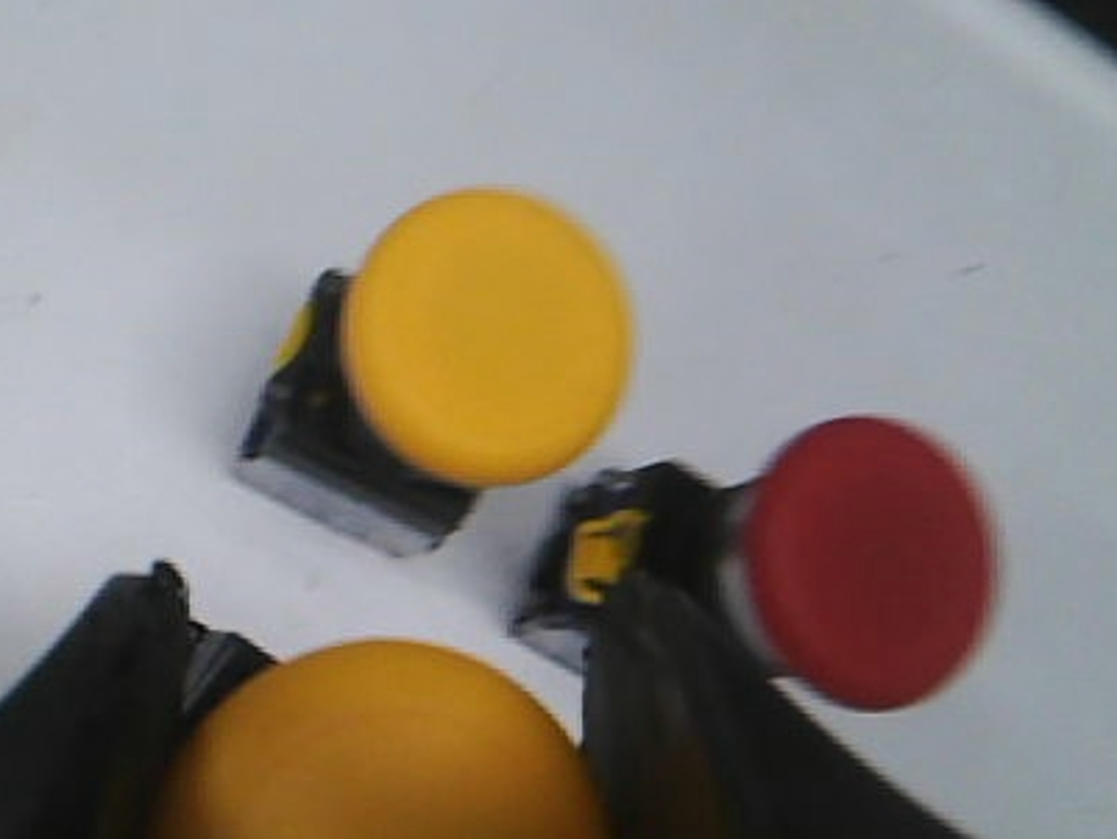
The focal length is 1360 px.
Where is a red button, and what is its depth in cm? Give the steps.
Position in the image: (867, 547)
Edges: (846, 420), (893, 706)
Size in the image = sqrt((893 - 846)^2 + (706 - 420)^2) = 290 px
Real size ≈ 3.6 cm
Distance = focal length * real size / size in the image = 1360 * 3.6 / 290 = 16.9 cm
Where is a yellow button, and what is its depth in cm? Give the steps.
Position in the image: (488, 327)
Edges: (486, 190), (486, 486)
Size in the image = 486 - 190 = 296 px
Real size ≈ 3.7 cm
Distance = focal length * real size / size in the image = 1360 * 3.7 / 296 = 17.0 cm
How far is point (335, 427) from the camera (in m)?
0.195
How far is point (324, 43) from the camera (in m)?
0.254
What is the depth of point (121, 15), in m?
0.244
